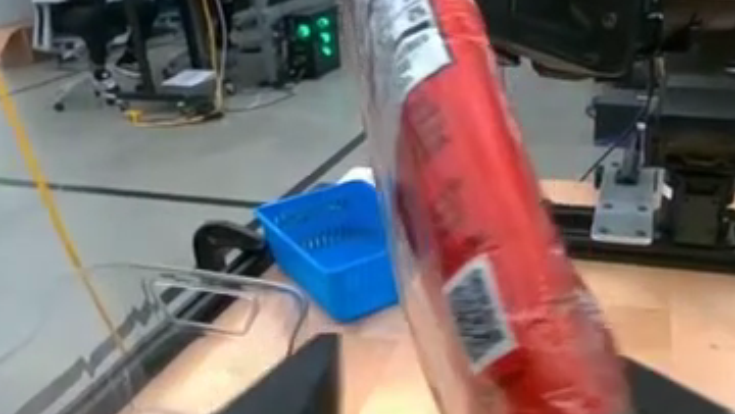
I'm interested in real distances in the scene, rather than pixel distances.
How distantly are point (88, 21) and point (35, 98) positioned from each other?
0.897 m

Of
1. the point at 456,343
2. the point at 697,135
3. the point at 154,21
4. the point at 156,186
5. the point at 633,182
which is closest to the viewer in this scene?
the point at 456,343

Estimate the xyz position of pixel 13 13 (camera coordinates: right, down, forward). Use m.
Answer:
(-3.057, -1.671, 5.822)

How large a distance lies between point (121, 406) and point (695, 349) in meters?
0.390

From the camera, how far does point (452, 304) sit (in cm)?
6.4

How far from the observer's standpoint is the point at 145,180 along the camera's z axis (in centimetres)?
327.3

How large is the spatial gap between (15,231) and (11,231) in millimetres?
19

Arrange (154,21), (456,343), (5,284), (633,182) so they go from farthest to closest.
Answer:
(154,21)
(5,284)
(633,182)
(456,343)

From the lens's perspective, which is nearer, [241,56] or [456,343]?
[456,343]

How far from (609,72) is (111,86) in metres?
4.868

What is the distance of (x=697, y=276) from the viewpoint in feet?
1.722

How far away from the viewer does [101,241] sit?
2.670 meters

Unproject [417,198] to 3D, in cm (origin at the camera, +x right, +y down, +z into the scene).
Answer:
(0.5, -0.1, 7.0)

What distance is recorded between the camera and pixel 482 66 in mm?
70

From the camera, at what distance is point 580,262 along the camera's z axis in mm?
563

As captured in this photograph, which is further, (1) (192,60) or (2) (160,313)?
(1) (192,60)

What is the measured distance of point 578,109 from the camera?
3.560 meters

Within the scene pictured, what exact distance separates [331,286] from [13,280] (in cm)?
232.2

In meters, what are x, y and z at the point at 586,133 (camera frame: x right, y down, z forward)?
(1.069, -0.356, 3.215)

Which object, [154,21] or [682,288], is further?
[154,21]

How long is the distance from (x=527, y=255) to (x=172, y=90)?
4475 mm

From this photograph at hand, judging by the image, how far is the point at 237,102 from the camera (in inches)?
175.50

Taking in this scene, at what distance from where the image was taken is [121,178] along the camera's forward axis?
333.1 centimetres
